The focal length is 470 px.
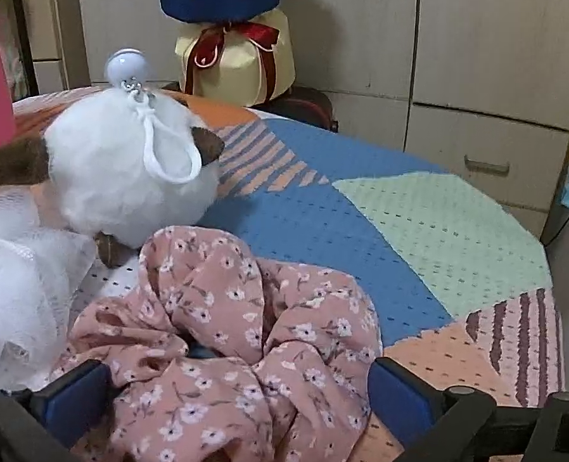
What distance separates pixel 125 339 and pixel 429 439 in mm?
100

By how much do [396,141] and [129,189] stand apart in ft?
2.660

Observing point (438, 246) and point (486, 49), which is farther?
point (486, 49)

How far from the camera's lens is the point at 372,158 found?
0.324 meters

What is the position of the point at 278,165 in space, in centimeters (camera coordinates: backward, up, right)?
(-30.1, 4.2, -0.4)

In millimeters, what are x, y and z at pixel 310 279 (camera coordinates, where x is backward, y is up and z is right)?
(-161, -16, 9)

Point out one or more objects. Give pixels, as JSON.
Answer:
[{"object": "pink floral scrunchie", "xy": [237, 358]}]

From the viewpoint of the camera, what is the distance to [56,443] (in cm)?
6.4

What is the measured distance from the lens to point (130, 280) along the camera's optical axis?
0.631 ft

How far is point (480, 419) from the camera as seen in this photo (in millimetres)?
78

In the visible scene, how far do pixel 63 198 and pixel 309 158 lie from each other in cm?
17.8

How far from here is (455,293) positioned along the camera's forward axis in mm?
204

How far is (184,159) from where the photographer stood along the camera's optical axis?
0.187 meters

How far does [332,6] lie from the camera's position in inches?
31.47

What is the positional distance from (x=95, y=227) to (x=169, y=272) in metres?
0.053

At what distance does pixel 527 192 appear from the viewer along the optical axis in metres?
0.908

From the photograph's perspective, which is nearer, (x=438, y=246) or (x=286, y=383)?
(x=286, y=383)

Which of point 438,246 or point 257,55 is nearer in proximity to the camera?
point 438,246
